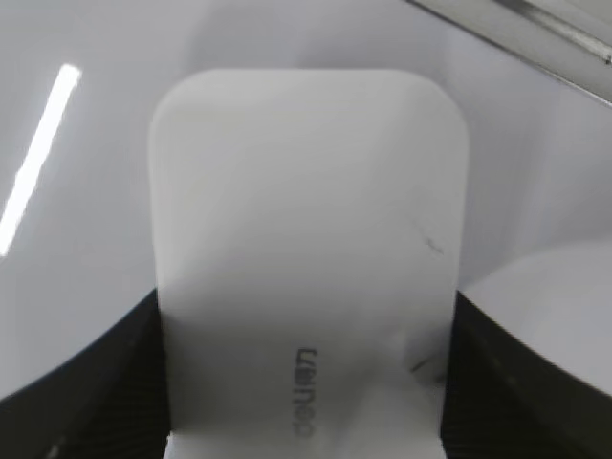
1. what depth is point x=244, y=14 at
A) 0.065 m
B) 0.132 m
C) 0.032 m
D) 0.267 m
B
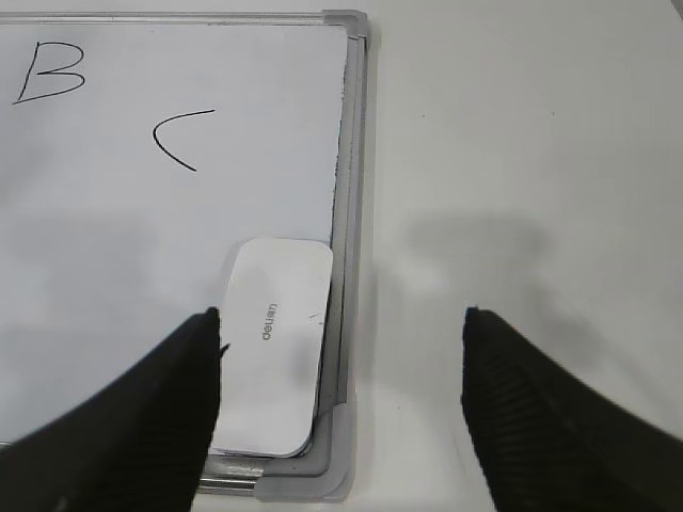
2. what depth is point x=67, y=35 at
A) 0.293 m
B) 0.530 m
B
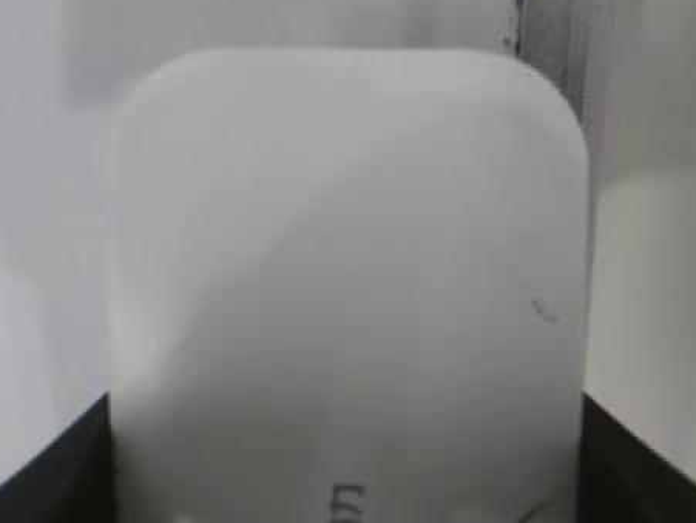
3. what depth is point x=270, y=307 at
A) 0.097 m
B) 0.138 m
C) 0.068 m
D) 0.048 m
A
